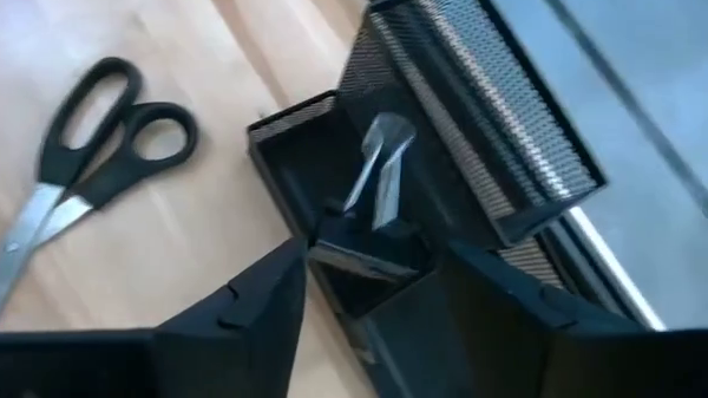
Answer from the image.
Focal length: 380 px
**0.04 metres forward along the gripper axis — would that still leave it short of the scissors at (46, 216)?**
Yes.

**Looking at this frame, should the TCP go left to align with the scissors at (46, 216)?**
Yes.

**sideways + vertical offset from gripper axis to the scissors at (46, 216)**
0.159 metres left, 0.026 metres down.

